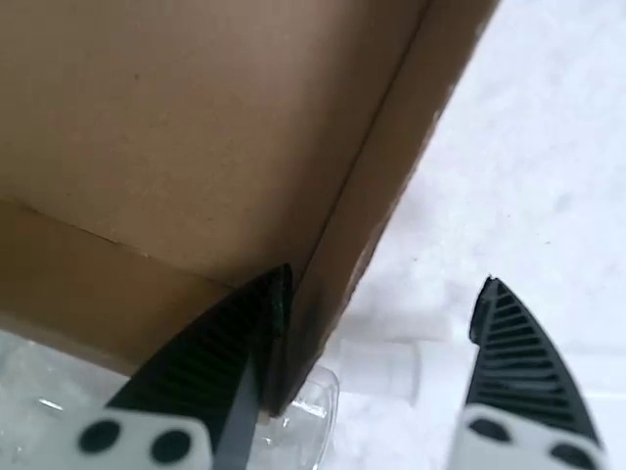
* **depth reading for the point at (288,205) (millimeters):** 143
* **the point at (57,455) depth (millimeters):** 69
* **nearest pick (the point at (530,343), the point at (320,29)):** point at (530,343)
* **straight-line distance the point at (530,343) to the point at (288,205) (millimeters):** 80
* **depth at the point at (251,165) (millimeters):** 139
